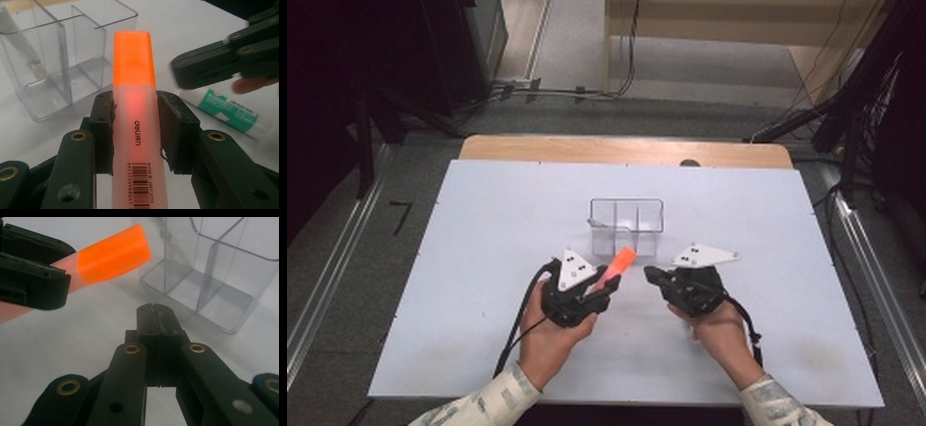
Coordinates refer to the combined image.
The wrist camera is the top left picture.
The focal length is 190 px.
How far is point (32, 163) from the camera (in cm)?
16.7
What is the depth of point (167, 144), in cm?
8.1
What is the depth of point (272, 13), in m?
0.137
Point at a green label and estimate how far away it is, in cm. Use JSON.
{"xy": [231, 114], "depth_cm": 20.4}
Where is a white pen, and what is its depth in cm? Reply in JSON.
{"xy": [13, 32], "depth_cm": 12.1}
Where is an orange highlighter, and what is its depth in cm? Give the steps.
Location: (133, 73)
Endpoints: (114, 120), (158, 120)
Apparent size = 158 - 114 = 44 px
Physical size ~ 2.0 cm
Distance from the camera = focal length * physical size / apparent size = 190 * 2.0 / 44 = 8.6 cm
